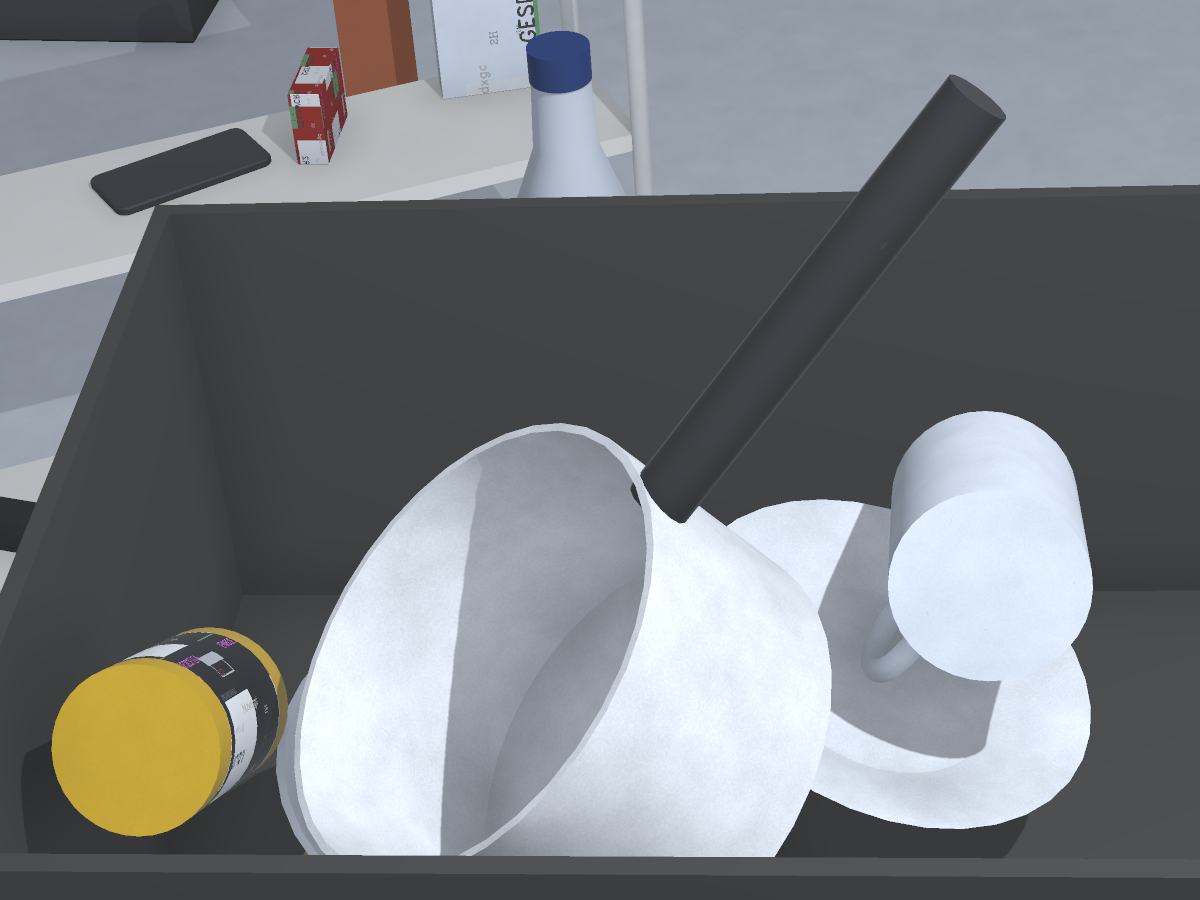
### Range to the mug at (x=982, y=553)?
[a] 6647 mm [b] 967 mm [c] 1838 mm [d] 3496 mm
b

### How far away from the viewer does the pot at (x=553, y=598) sit?
[a] 962 mm [b] 3192 mm [c] 1435 mm [d] 2140 mm
a

### Checking: how far is the bottle at (x=168, y=730) from my camera right now?
[a] 467 mm [b] 250 mm [c] 873 mm
c

### The surface at (x=767, y=252) is less than 810 mm from camera, true?
[a] No [b] Yes
a

### The surface at (x=856, y=750) closer than the surface at (x=590, y=119)?
[a] Yes [b] No
a

